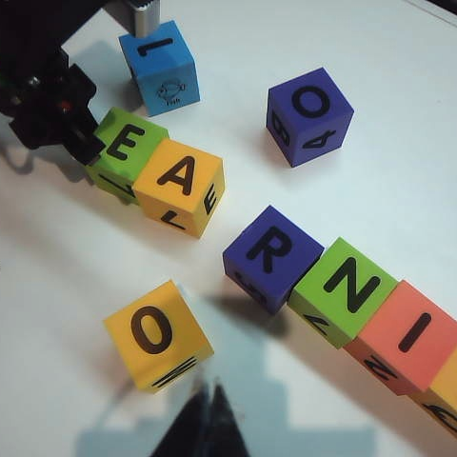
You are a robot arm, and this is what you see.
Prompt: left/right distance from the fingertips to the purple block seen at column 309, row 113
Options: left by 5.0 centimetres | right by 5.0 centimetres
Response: right by 5.0 centimetres

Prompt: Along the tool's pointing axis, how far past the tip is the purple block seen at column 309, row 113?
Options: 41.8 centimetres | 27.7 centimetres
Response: 27.7 centimetres

